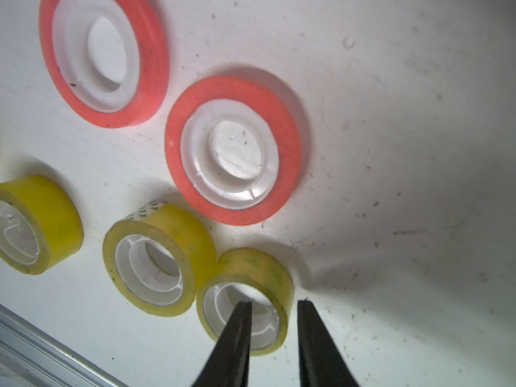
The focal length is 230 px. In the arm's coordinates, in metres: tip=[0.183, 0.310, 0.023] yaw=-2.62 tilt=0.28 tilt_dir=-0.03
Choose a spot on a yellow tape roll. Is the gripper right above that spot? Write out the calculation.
Yellow tape roll: at (252, 266)
Where the gripper would land: (272, 312)
Gap right in the image: about -0.010 m
Gap up in the image: about 0.017 m
Image right, in the arm's axes = (cos(yaw), sin(yaw)) = (cos(-2.62), sin(-2.62)) = (-0.867, -0.498)
Image up, in the arm's axes = (-sin(yaw), cos(yaw)) = (0.498, -0.867)
Move = gap right * image right + gap up * image up = -0.010 * (-0.867, -0.498) + 0.017 * (0.498, -0.867) = (0.017, -0.010) m
New position = tip + move = (0.183, 0.310) + (0.017, -0.010) = (0.200, 0.300) m
Length of the move = sqrt(0.017^2 + (-0.010)^2) = 0.01972 m
Lined up (within 0.02 m)? 0.01972 < 0.02, so yes
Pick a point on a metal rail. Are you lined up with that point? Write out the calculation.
Metal rail: at (17, 336)
Where the gripper would land: (272, 312)
Gap right in the image: about -0.220 m
Gap up in the image: about -0.094 m
Image right, in the arm's axes = (cos(yaw), sin(yaw)) = (cos(-2.62), sin(-2.62)) = (-0.867, -0.498)
Image up, in the arm's axes = (-sin(yaw), cos(yaw)) = (0.498, -0.867)
Move = gap right * image right + gap up * image up = -0.220 * (-0.867, -0.498) + (-0.094) * (0.498, -0.867) = (0.144, 0.191) m
New position = tip + move = (0.183, 0.310) + (0.144, 0.191) = (0.327, 0.501) m
Length of the move = sqrt(0.144^2 + 0.191^2) = 0.239 m
Lined up (within 0.02 m)? 0.239 >= 0.02, so no
